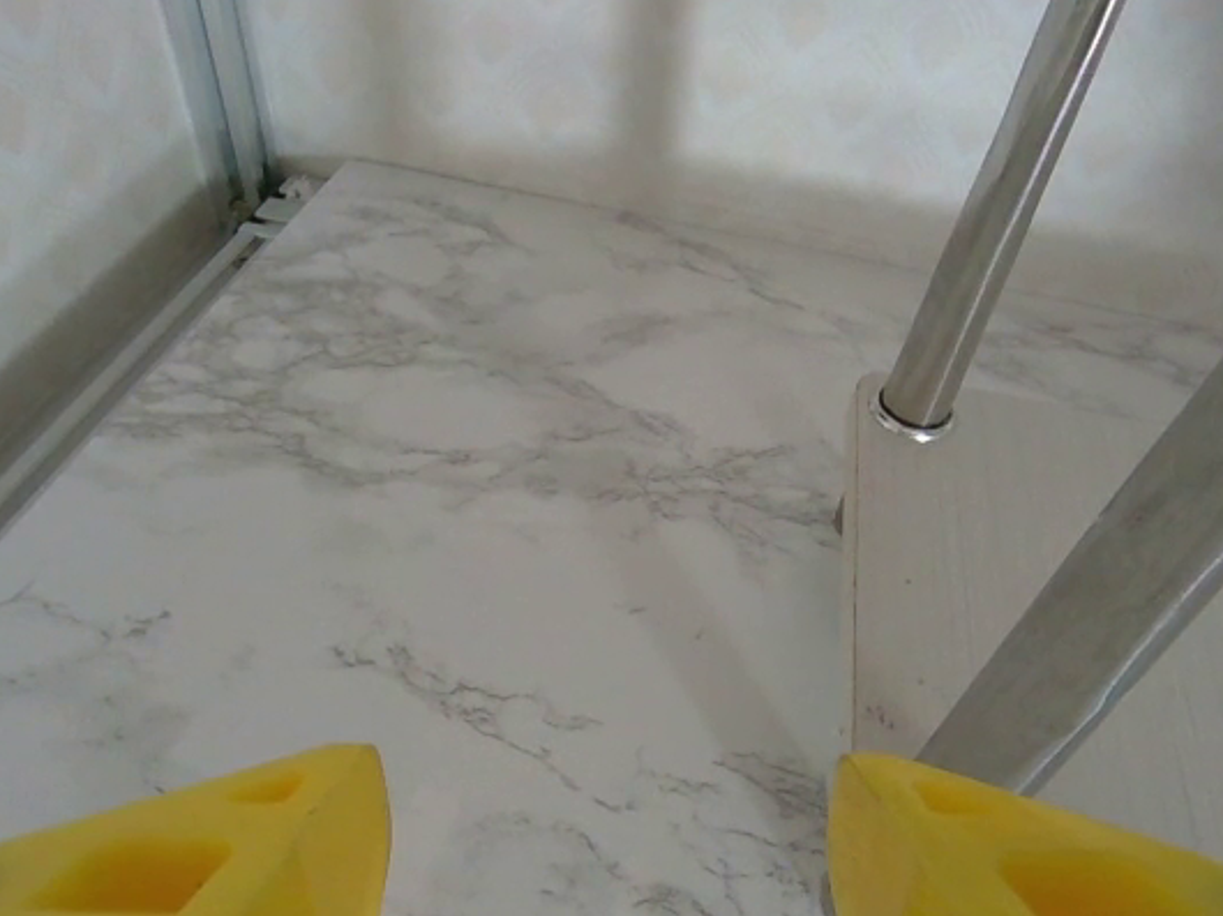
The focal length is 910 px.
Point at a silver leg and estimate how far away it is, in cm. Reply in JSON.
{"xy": [1085, 1], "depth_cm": 22.2}
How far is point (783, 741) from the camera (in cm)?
31.3
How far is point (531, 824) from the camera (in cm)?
28.7
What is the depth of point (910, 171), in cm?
47.7
